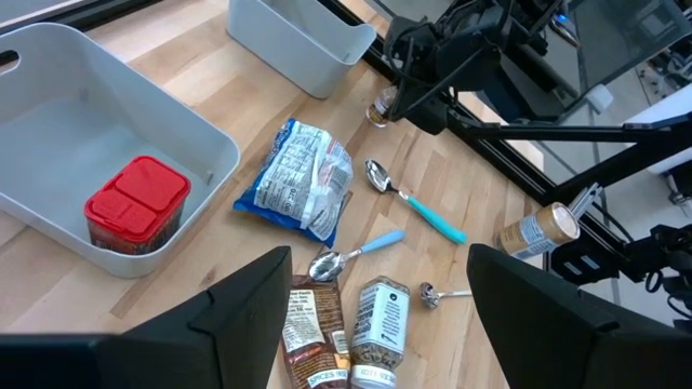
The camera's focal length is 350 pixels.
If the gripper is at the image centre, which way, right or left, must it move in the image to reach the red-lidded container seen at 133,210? left
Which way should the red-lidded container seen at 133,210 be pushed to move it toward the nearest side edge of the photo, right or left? left
